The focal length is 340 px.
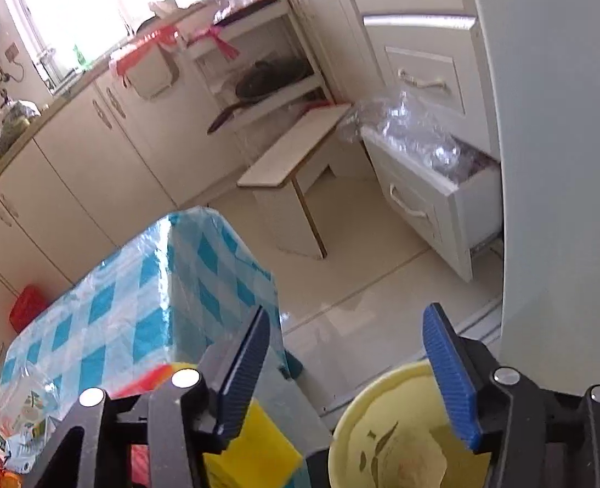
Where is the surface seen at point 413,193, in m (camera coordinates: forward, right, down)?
(0.574, 0.202, -0.090)

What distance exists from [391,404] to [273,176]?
22.34 inches

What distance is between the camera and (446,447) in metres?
0.390

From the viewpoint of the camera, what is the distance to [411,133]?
53.1 cm

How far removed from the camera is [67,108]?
1007 millimetres

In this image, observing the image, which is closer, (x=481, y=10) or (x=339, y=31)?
(x=481, y=10)

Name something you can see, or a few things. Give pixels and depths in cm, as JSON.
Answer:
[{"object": "crumpled white tissue", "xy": [421, 471], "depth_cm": 38.4}]

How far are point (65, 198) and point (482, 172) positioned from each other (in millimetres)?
1503

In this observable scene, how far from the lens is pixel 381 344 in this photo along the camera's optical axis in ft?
2.138

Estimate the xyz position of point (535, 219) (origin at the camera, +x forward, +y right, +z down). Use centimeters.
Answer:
(20.1, 16.9, -1.7)

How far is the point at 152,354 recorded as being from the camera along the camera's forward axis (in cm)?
27.9

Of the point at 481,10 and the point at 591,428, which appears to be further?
the point at 481,10

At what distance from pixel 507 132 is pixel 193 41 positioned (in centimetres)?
96.8

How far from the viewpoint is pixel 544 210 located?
0.186m

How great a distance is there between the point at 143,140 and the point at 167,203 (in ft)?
0.960

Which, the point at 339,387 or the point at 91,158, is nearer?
the point at 339,387

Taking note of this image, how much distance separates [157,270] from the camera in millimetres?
377

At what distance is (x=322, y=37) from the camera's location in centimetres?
80.8
